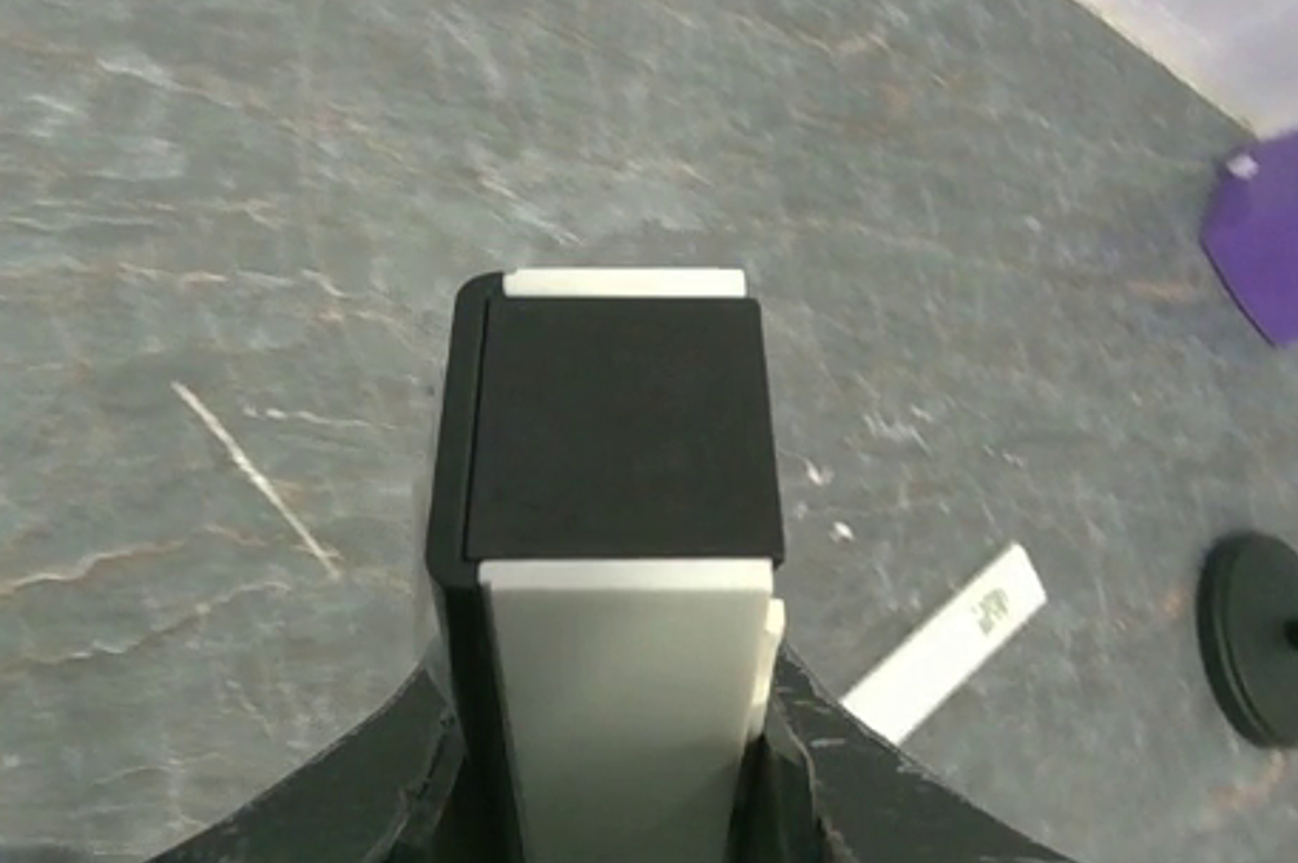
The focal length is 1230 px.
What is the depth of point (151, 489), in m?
0.328
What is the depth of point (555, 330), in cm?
8.6
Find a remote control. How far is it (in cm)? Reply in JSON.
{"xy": [612, 455], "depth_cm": 8.2}
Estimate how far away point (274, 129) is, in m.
0.373
